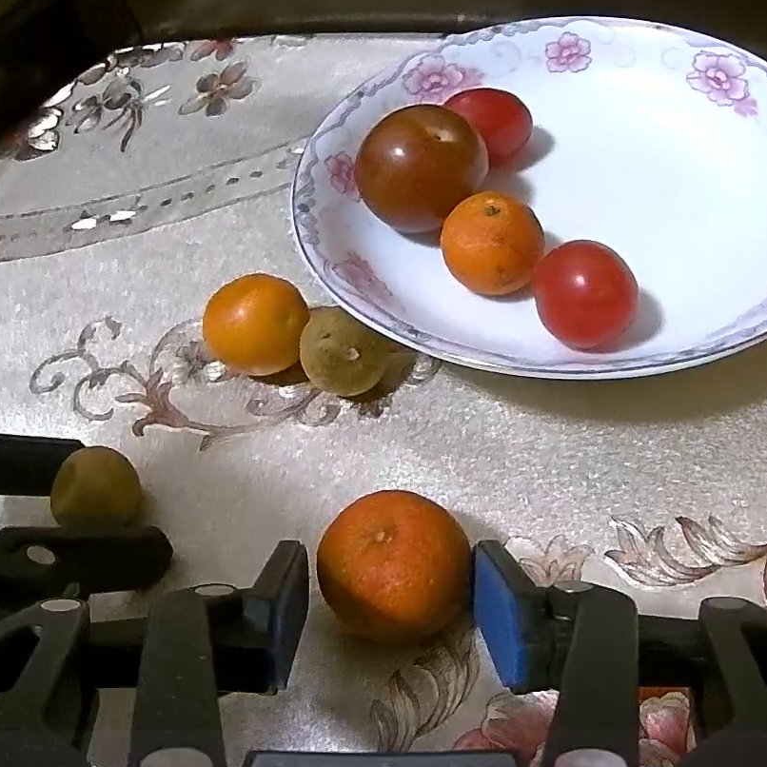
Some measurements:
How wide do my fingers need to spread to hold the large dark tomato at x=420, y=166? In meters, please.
0.041 m
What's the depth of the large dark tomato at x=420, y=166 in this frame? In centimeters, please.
20.3 cm
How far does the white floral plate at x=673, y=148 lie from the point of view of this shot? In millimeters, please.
228 mm
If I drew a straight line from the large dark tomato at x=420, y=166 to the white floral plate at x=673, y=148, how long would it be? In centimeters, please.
9.8 cm
